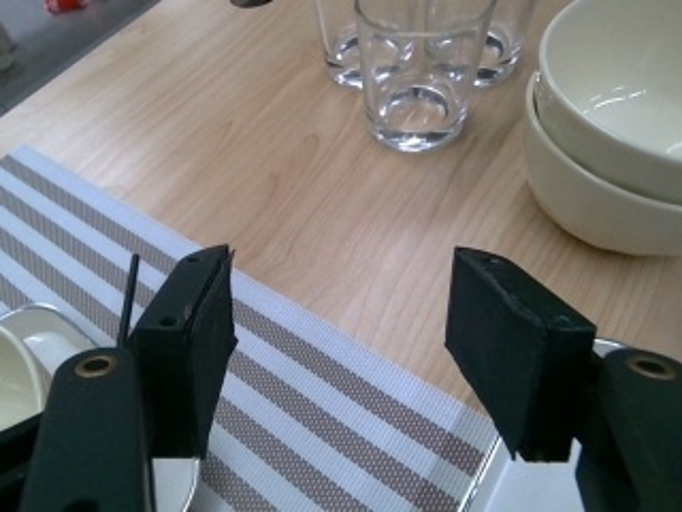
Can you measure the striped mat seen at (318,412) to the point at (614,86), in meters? About 0.22 m.
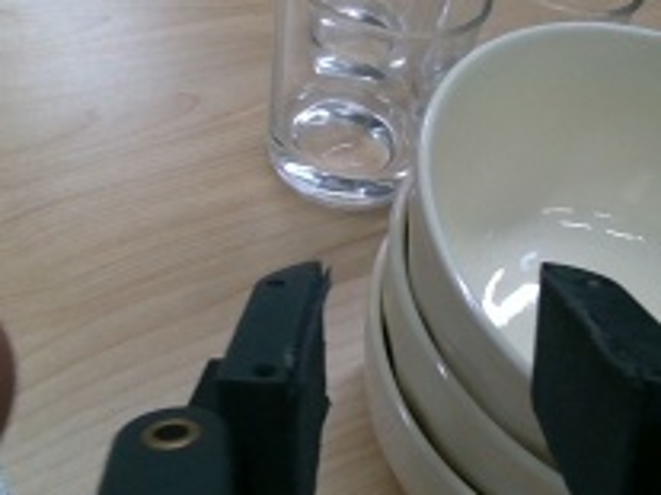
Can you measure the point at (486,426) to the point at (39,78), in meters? About 0.25 m.
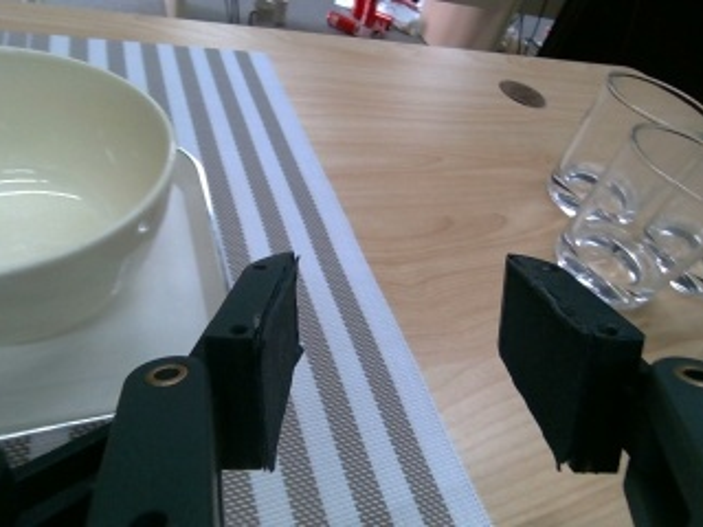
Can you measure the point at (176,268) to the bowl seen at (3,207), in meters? About 0.08 m.
